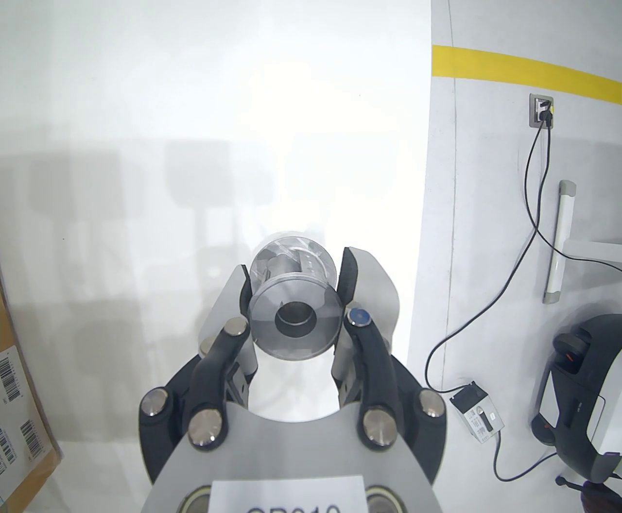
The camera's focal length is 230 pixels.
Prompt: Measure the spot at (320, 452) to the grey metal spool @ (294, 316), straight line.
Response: approx. 5.1 centimetres

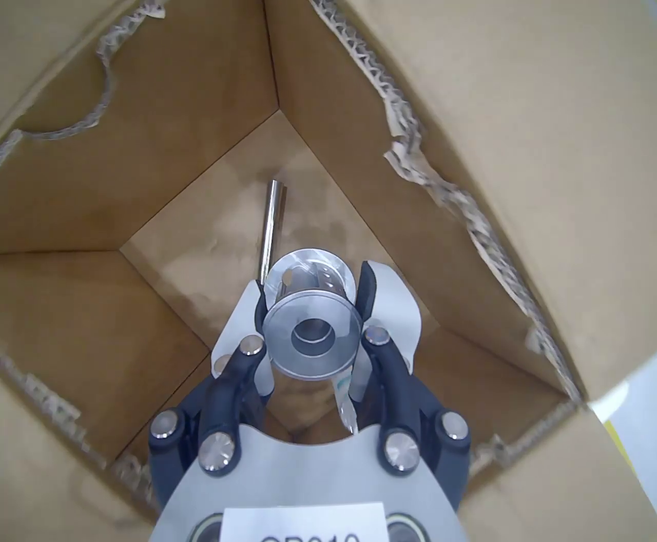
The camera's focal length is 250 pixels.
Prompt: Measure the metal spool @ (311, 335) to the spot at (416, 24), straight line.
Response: approx. 14.4 centimetres

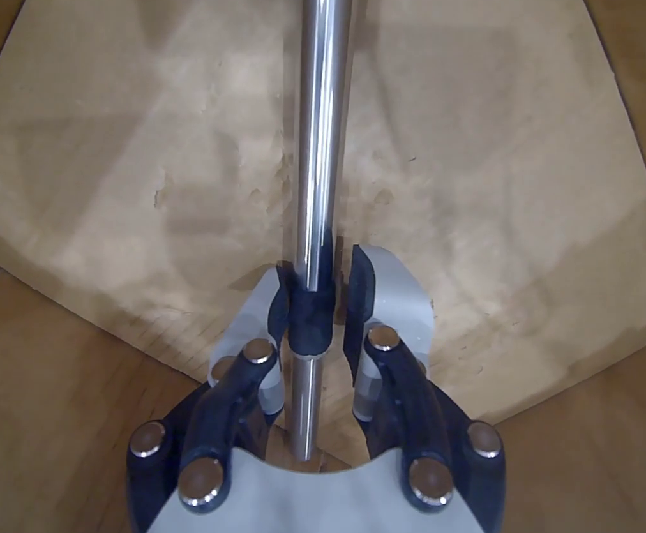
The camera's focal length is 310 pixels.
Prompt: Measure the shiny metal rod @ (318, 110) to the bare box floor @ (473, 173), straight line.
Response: approx. 6.5 centimetres

